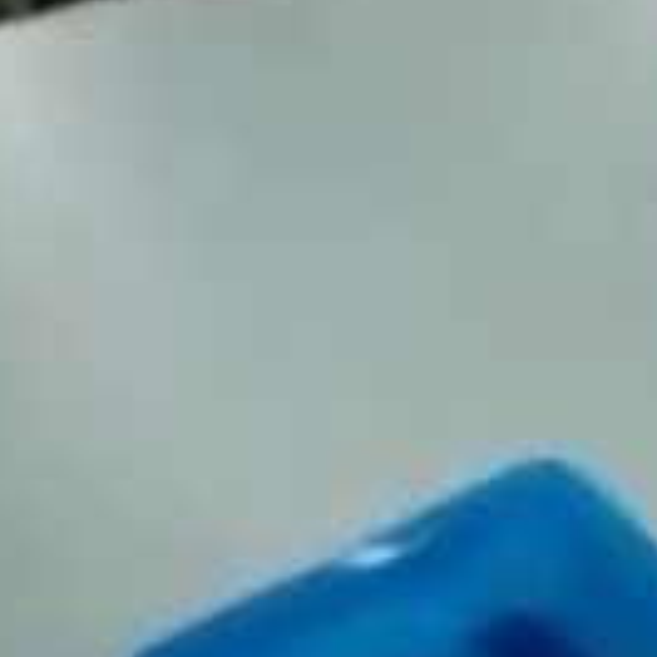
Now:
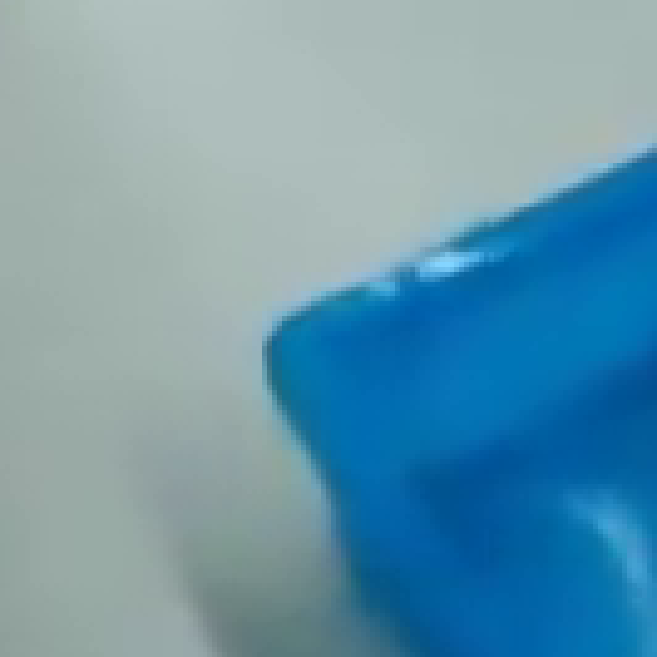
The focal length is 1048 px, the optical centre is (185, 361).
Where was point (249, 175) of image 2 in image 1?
[129, 485]
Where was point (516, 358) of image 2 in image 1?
out of view
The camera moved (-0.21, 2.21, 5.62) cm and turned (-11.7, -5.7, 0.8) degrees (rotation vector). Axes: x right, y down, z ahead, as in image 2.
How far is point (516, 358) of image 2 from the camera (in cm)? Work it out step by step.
In image 1: out of view, so can't triangulate
Estimated depth ≈ 19.5 cm
